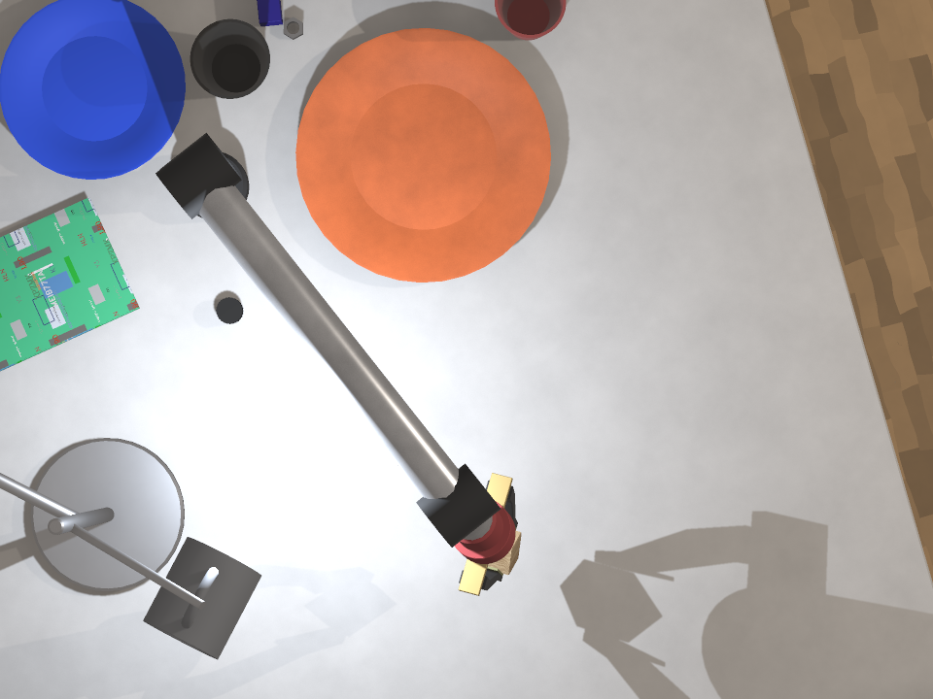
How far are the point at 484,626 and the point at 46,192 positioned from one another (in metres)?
0.622

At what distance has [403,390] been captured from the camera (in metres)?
3.324

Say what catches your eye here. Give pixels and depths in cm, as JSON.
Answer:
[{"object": "plate", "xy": [92, 87], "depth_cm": 332.8}, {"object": "cup", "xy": [229, 58], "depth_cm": 332.8}]

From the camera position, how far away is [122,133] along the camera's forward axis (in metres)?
3.326

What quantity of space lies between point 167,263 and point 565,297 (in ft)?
1.320

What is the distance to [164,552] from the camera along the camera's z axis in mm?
3306

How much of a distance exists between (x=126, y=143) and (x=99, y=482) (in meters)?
0.342

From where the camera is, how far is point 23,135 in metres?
3.310

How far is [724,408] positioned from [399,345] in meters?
0.333

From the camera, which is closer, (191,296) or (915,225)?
(191,296)

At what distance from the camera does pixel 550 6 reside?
10.870 feet

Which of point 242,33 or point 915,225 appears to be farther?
point 915,225

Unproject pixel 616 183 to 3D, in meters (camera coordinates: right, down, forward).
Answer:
(0.152, -0.167, 3.329)

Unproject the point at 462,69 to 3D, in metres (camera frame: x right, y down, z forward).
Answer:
(-0.004, -0.282, 3.321)

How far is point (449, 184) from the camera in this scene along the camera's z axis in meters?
3.325

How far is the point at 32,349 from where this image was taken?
3.316 metres

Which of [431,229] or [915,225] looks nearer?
[431,229]

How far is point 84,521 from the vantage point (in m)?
3.046
